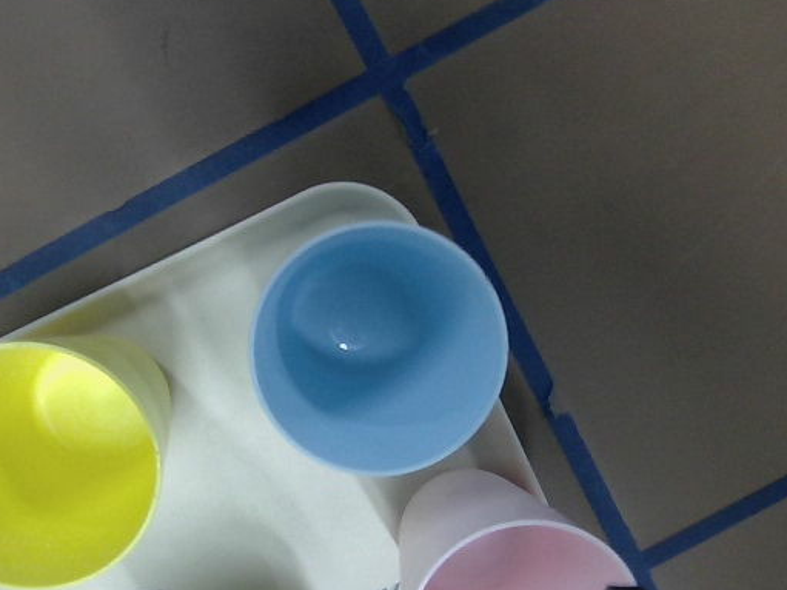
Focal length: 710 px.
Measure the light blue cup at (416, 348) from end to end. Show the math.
True size: about 7.2 cm
Edge pixels: (251, 348), (507, 348)
Size in pixels = 507 - 251 = 256 px
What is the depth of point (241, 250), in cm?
27.3
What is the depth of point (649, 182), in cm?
28.1
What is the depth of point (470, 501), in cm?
25.0
